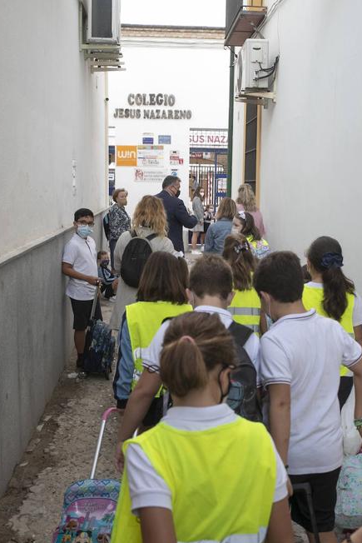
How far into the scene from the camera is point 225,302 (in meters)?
3.19

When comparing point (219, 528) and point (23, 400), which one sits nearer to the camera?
point (219, 528)

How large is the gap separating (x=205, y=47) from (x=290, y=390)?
1971cm

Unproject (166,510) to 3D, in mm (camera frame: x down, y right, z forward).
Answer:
(586, -37, 1689)

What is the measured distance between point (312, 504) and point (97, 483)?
128 cm

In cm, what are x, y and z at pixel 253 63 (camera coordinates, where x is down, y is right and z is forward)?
(-296, 104, 1002)

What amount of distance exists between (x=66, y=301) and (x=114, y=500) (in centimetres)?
438

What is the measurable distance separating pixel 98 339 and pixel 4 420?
9.26 feet

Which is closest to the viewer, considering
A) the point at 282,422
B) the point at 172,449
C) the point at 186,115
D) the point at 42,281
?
the point at 172,449

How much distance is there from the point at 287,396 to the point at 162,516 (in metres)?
1.23

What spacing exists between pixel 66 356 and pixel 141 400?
16.8 feet

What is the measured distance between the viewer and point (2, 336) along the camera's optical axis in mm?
4554

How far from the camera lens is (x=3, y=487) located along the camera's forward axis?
462 centimetres

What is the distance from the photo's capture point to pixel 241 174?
45.7 ft

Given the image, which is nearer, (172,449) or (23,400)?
(172,449)

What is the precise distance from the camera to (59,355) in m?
7.40

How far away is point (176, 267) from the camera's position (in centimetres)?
378

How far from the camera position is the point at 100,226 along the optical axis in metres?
14.9

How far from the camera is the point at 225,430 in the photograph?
1.80m

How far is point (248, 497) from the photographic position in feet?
5.91

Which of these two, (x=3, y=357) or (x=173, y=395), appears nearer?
(x=173, y=395)

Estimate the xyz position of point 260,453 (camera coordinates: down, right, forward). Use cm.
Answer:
(48, 21, 182)

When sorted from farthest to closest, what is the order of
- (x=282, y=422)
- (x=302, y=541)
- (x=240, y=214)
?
(x=240, y=214)
(x=302, y=541)
(x=282, y=422)
